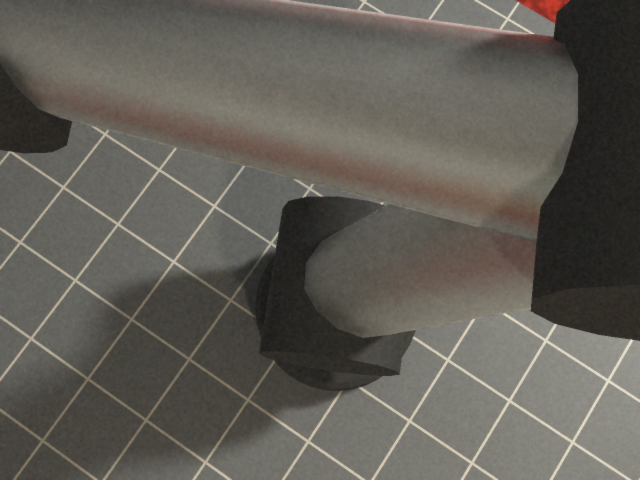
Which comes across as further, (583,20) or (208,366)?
(208,366)

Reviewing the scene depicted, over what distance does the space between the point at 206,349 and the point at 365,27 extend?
15.40 inches

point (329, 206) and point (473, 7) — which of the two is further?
point (473, 7)

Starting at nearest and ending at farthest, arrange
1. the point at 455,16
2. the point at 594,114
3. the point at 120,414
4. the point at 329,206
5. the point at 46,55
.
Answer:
the point at 594,114 < the point at 46,55 < the point at 329,206 < the point at 120,414 < the point at 455,16

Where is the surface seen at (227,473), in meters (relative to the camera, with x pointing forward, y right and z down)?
(0.623, -0.069, 0.175)

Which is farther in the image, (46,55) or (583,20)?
(46,55)

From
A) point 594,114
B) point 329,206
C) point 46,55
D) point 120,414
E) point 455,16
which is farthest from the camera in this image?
point 455,16

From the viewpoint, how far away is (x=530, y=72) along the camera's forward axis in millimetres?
269

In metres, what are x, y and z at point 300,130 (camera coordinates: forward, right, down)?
(0.310, -0.007, -0.041)

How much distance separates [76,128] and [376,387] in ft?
1.065

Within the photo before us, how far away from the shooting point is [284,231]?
0.548 m

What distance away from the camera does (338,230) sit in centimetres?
52.3

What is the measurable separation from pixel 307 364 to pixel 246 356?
88 millimetres

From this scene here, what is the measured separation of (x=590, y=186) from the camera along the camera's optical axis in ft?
0.807

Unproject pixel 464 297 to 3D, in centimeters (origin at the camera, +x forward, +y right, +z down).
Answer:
(36.5, 6.3, 2.5)

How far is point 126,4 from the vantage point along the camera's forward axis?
14.00 inches

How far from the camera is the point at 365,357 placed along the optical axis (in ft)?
1.671

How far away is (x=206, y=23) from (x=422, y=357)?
0.381 m

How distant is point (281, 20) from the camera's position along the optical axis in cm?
32.1

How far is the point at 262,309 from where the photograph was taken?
619 millimetres

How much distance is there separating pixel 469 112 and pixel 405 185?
0.038m

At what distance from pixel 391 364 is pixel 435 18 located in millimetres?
336

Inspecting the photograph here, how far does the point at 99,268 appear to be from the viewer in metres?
0.661
